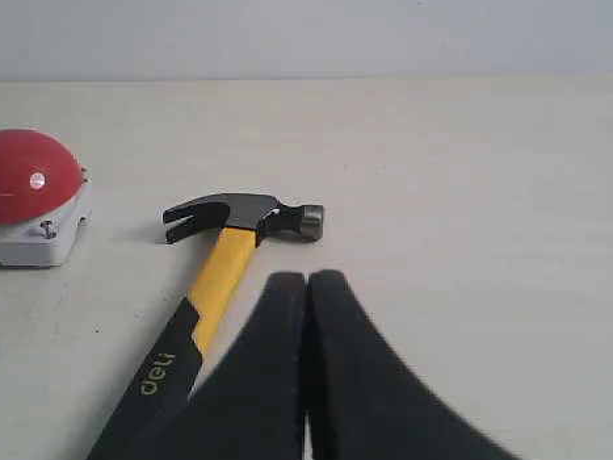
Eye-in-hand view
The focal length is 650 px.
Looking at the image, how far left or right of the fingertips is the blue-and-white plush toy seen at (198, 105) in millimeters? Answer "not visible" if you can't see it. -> not visible
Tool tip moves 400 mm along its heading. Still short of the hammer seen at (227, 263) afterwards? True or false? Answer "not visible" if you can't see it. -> False.
